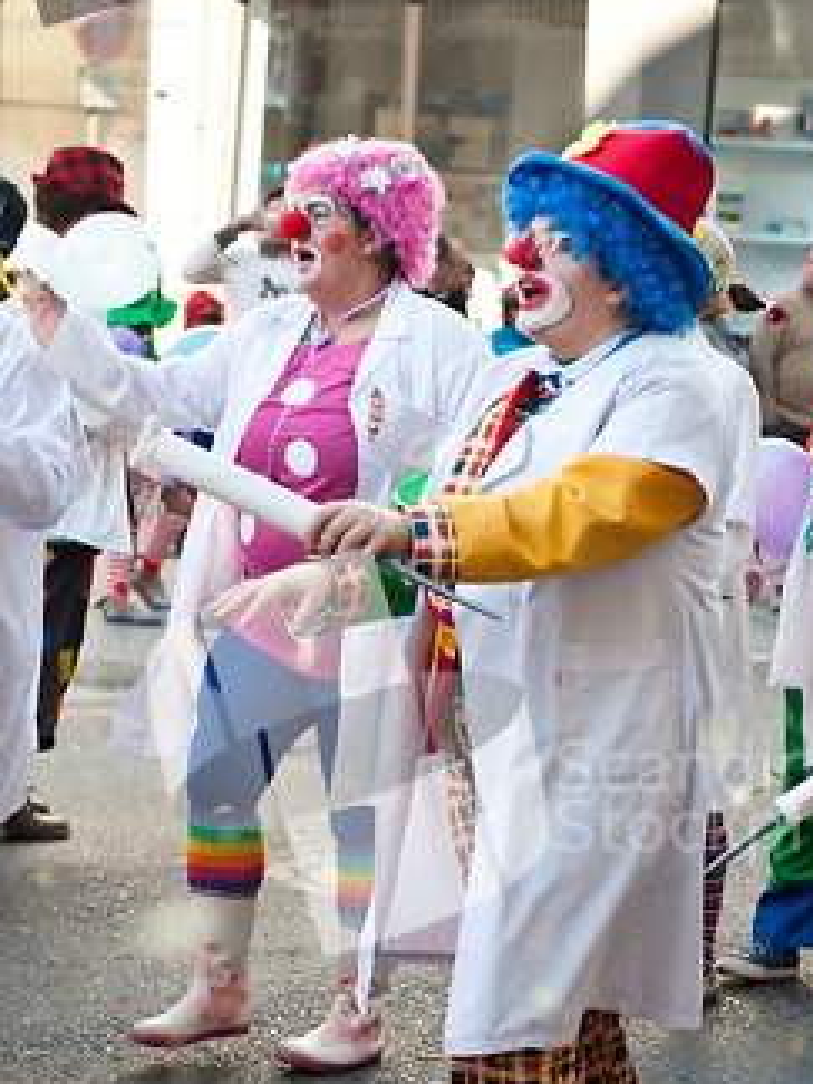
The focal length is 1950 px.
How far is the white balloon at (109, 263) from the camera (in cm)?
447.7
